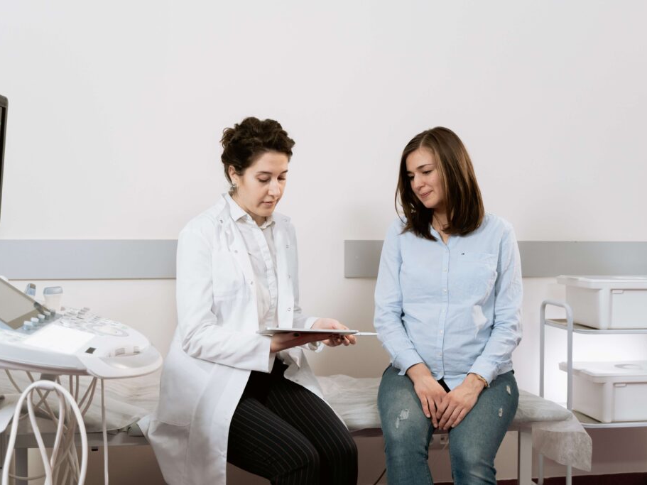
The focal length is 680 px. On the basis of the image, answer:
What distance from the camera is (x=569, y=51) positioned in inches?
103

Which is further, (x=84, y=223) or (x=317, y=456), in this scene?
(x=84, y=223)

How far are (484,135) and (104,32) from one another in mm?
1404

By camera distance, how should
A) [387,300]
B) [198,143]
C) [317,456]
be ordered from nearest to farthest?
[317,456] → [387,300] → [198,143]

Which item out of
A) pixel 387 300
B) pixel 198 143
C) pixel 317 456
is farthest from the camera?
pixel 198 143

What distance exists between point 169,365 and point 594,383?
1444 millimetres

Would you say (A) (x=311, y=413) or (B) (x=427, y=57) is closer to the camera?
(A) (x=311, y=413)

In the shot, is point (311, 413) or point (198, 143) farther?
point (198, 143)

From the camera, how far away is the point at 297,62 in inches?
95.4

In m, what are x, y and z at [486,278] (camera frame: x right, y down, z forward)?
(0.46, 0.10, 1.91)

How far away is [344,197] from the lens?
246cm

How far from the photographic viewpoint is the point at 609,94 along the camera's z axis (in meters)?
2.64

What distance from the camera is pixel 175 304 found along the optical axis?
2.39m

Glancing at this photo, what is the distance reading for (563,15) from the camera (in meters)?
2.60

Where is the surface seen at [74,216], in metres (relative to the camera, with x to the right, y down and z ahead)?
(-0.85, -0.09, 2.31)

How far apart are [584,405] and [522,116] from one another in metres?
1.08

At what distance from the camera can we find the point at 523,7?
257 cm

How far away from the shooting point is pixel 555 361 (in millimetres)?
2639

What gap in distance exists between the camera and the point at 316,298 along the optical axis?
2459mm

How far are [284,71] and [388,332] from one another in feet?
3.40

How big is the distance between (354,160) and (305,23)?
1.69 feet

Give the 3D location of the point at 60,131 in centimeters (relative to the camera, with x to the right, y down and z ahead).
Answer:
(-89, -38, 230)

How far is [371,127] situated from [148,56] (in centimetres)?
82
